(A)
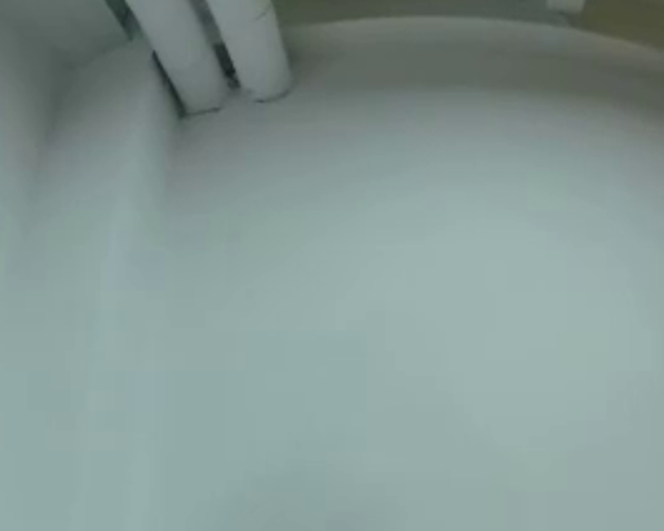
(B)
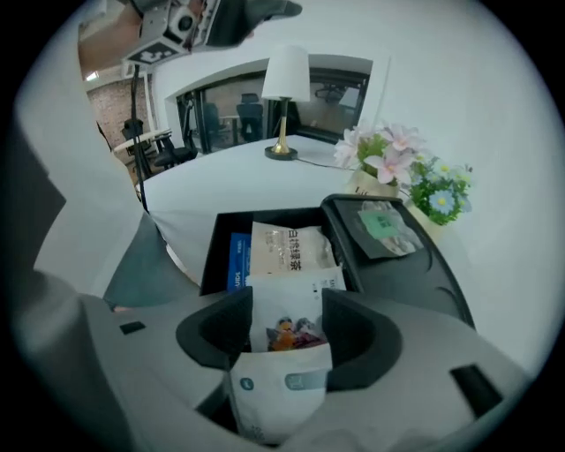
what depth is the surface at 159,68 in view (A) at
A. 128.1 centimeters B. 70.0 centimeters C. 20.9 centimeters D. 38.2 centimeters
A
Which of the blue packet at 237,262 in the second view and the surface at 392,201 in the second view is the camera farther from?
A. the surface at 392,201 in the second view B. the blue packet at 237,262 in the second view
A
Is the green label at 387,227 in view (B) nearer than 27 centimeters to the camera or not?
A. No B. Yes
B
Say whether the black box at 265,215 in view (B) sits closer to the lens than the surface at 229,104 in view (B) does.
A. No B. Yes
B
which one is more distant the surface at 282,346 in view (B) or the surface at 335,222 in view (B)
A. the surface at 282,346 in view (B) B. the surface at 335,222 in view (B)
B
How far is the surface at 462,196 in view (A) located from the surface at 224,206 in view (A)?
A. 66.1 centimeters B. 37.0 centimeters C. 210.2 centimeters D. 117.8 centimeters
A
